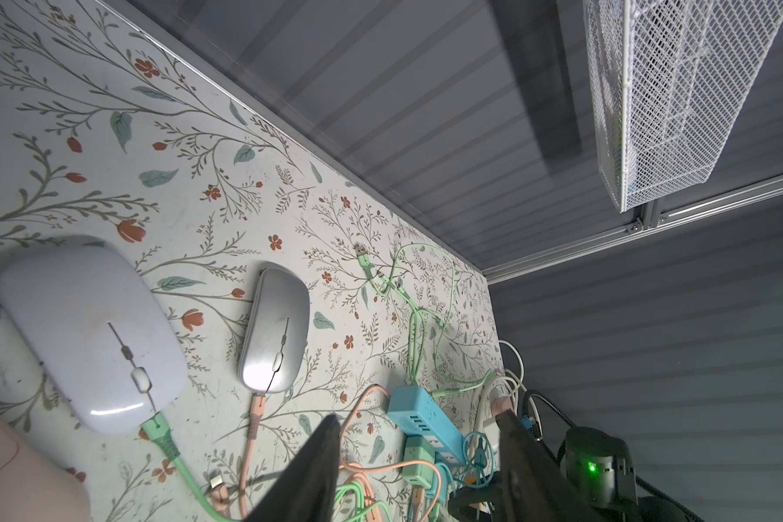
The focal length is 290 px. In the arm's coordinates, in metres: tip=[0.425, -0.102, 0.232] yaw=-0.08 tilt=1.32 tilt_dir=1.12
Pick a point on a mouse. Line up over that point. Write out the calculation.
Mouse: at (280, 314)
Going straight down, the gripper lands at: (148, 464)
Error right in the picture ≈ 0.041 m
Error up in the picture ≈ 0.112 m
Picture right, in the arm's axes = (cos(yaw), sin(yaw)) = (cos(-0.08), sin(-0.08)) = (0.997, -0.080)
Picture up, in the arm's axes = (-sin(yaw), cos(yaw)) = (0.080, 0.997)
Move = error right × picture right + error up × picture up = 0.041 × (0.997, -0.080) + 0.112 × (0.080, 0.997) = (0.050, 0.108) m
Goal = tip + move = (0.425, -0.102) + (0.050, 0.108) = (0.475, 0.006) m
Distance to move = √(0.050² + 0.108²) = 0.119 m
Lined up to begin with (within 0.02 m)? 0.119 ≥ 0.02, so no
